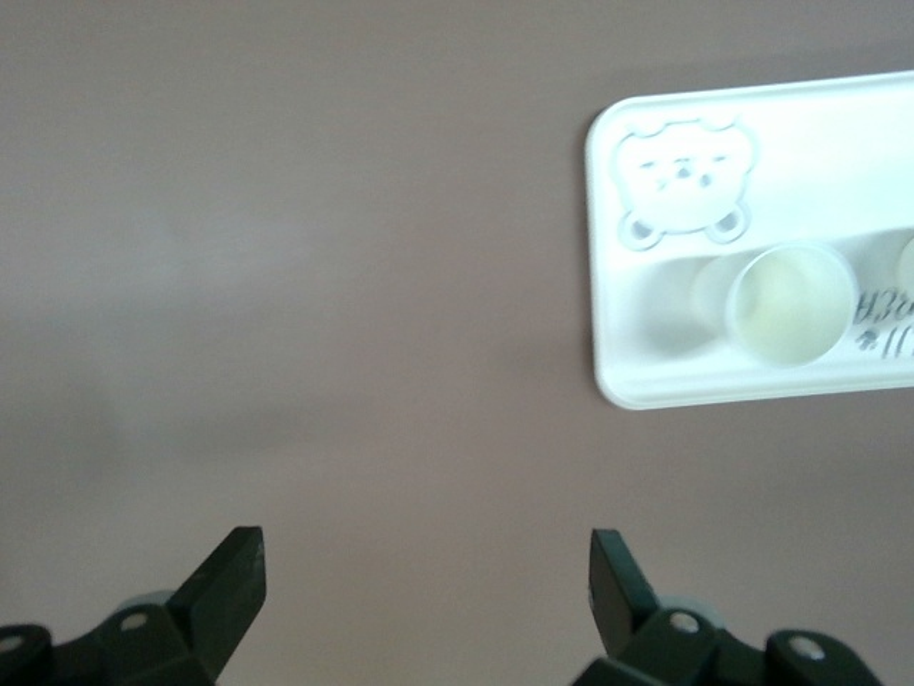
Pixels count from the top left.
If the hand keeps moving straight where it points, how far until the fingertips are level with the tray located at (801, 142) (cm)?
24.1

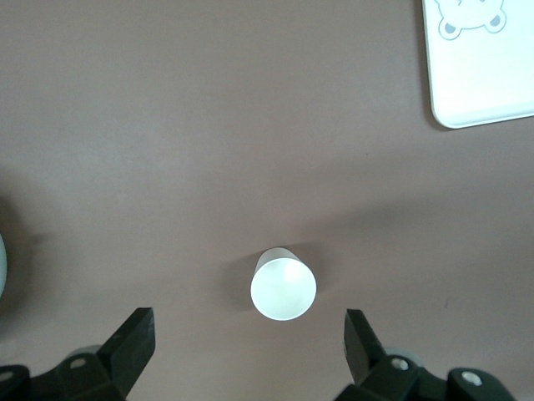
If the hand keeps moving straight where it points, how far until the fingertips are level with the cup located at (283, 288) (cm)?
21.2

